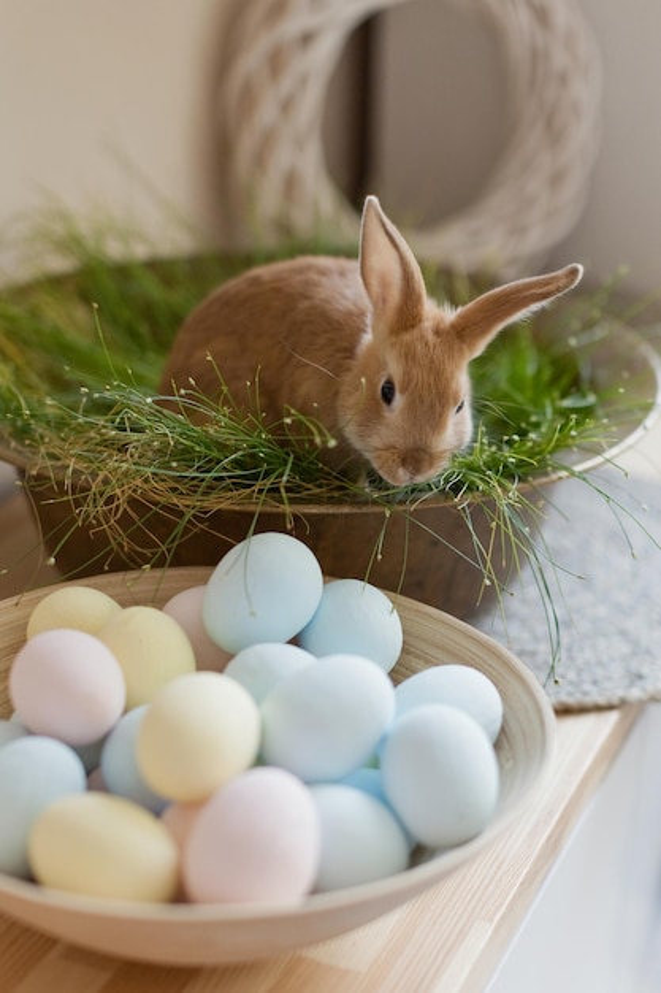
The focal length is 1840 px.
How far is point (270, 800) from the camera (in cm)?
64.0
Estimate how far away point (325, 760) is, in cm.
68.5
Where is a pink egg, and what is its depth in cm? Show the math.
Position in the image: (254, 841)
Edges: (192, 900), (308, 790)
Span in the image = sqrt((308 - 192)**2 + (900 - 790)**2) = 160 px
Actual span ~ 5.5 cm
Distance from the camera = focal length * actual span / span in the image = 1840 * 5.5 / 160 = 63.2 cm
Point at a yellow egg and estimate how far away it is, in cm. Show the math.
Position in the image: (103, 849)
Edges: (30, 831), (178, 868)
Span in the image = sqrt((178 - 30)**2 + (868 - 831)**2) = 153 px
Actual span ~ 5.3 cm
Distance from the camera = focal length * actual span / span in the image = 1840 * 5.3 / 153 = 63.7 cm
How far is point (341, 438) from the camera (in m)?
0.879
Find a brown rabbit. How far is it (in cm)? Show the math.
Position in the image: (354, 349)
Edges: (173, 346), (573, 286)
Span in the image = sqrt((573 - 173)**2 + (346 - 286)**2) = 404 px
Actual span ~ 19.2 cm
Distance from the camera = focal length * actual span / span in the image = 1840 * 19.2 / 404 = 87.4 cm
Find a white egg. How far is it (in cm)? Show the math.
Position in the image: (441, 774)
Edges: (424, 706), (457, 844)
Span in the image = sqrt((457 - 424)**2 + (844 - 706)**2) = 142 px
Actual span ~ 5.2 cm
Distance from the camera = focal length * actual span / span in the image = 1840 * 5.2 / 142 = 67.4 cm
